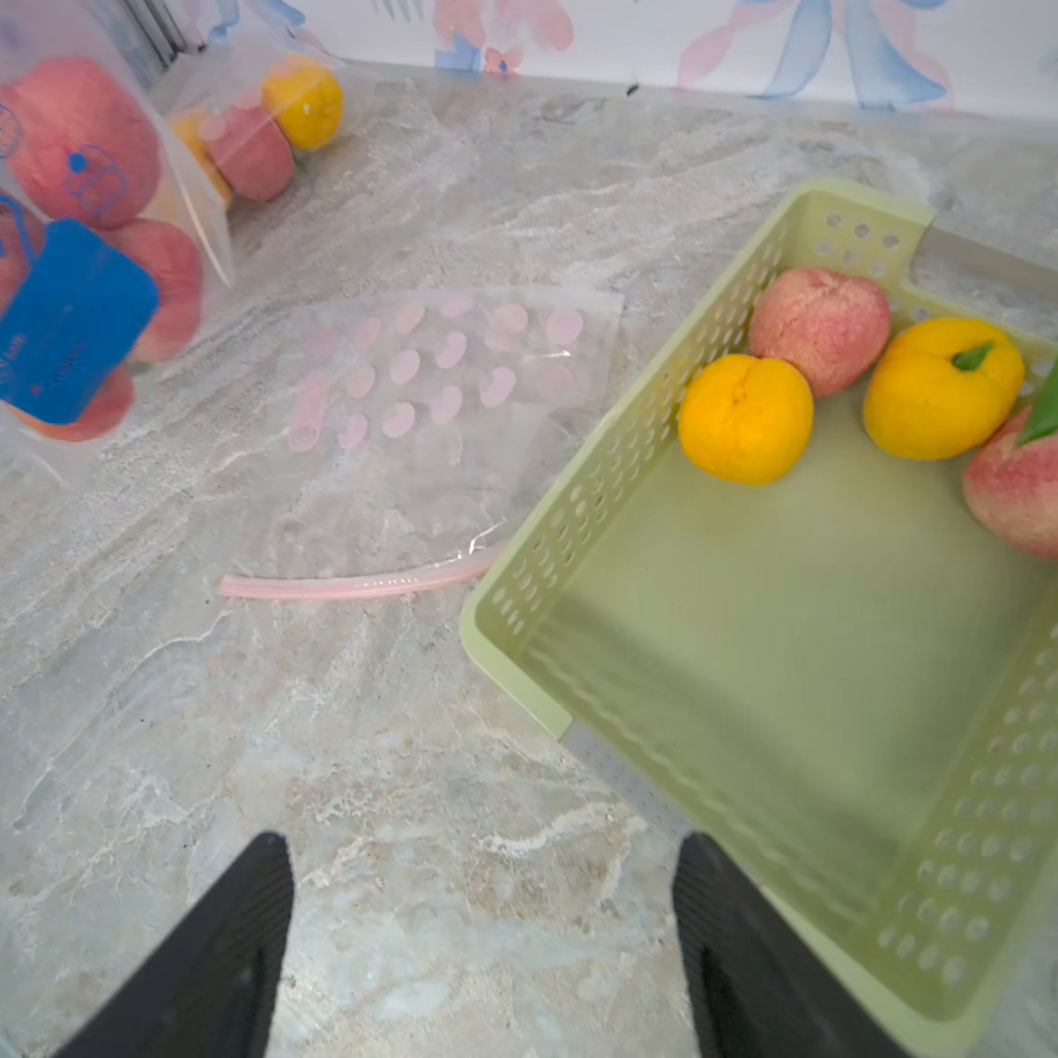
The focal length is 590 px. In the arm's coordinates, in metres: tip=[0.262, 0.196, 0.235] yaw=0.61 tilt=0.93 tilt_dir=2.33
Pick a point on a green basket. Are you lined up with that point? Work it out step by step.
Green basket: pixel (604, 495)
Where the gripper would land if it went straight down: (577, 849)
Offset right in the picture ≈ 0.026 m
Offset up in the picture ≈ 0.161 m
Picture right, in the arm's axes = (cos(yaw), sin(yaw)) = (cos(0.61), sin(0.61)) = (0.820, 0.573)
Picture up, in the arm's axes = (-sin(yaw), cos(yaw)) = (-0.573, 0.820)
Move = offset right × picture right + offset up × picture up = 0.026 × (0.820, 0.573) + 0.161 × (-0.573, 0.820) = (-0.071, 0.147) m
Target = tip + move = (0.262, 0.196) + (-0.071, 0.147) = (0.191, 0.343) m
Distance to move = √((-0.071)² + 0.147²) = 0.163 m
Lined up (within 0.02 m)? 0.163 ≥ 0.02, so no
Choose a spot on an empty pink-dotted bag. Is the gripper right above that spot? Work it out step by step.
Empty pink-dotted bag: pixel (431, 413)
Where the gripper would land if it went straight down: (577, 849)
Offset right in the picture ≈ -0.085 m
Offset up in the picture ≈ 0.250 m
Picture right, in the arm's axes = (cos(yaw), sin(yaw)) = (cos(0.61), sin(0.61)) = (0.820, 0.573)
Picture up, in the arm's axes = (-sin(yaw), cos(yaw)) = (-0.573, 0.820)
Move = offset right × picture right + offset up × picture up = -0.085 × (0.820, 0.573) + 0.250 × (-0.573, 0.820) = (-0.213, 0.156) m
Target = tip + move = (0.262, 0.196) + (-0.213, 0.156) = (0.049, 0.352) m
Distance to move = √((-0.213)² + 0.156²) = 0.264 m
Lined up (within 0.02 m)? 0.264 ≥ 0.02, so no
